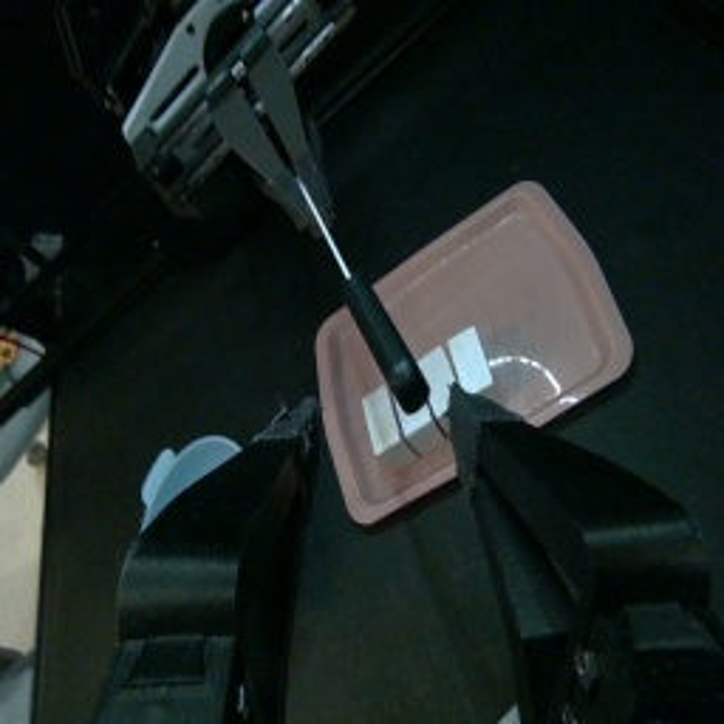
- Straight-line distance, the point at [55, 524] to the point at [380, 434]?
A: 42.3cm
B: 22.2cm
- A
- What's the camera depth reading for the point at [612, 224]?
A: 89.8cm
B: 55.7cm
C: 34.5cm
D: 144.9cm
- C
- how much behind the point at [219, 518] is the point at [694, 482]
A: 34.5cm
B: 9.9cm
C: 18.4cm
- C
- Which of the point at [479, 284] and the point at [55, 524] is at the front, depth-wise?
A: the point at [479, 284]
B: the point at [55, 524]
- A
- What distance is the point at [380, 434] from the camera at?
A: 94.9cm
B: 19.5cm
C: 56.0cm
D: 33.1cm
- D
